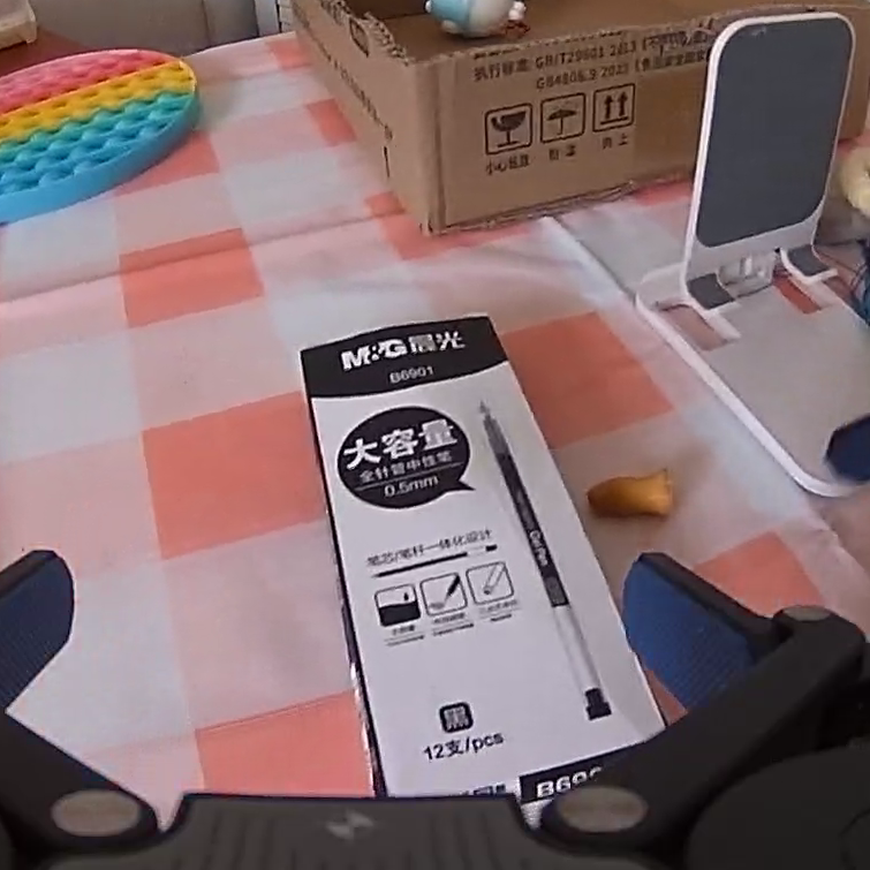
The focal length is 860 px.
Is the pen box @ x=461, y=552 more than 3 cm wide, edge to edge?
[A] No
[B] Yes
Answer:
B
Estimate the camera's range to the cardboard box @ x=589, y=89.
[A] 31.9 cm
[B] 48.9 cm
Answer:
A
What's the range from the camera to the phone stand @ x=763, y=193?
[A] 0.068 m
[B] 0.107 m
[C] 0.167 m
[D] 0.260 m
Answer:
D
